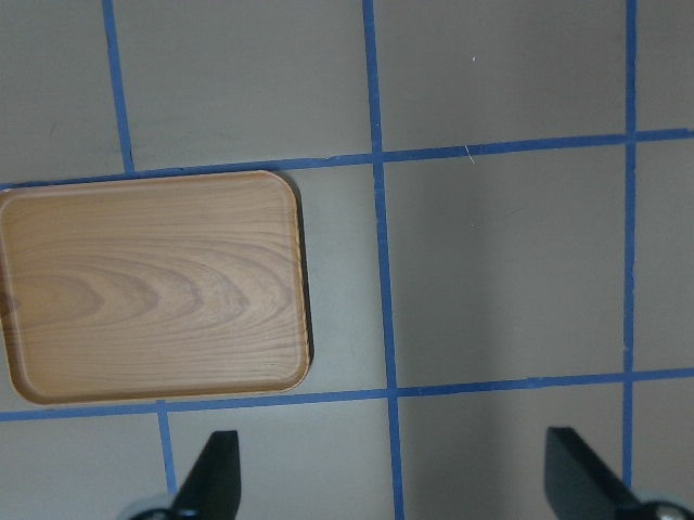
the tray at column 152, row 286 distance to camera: 499 millimeters
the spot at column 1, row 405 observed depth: 521 millimeters
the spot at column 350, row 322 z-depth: 504 millimeters
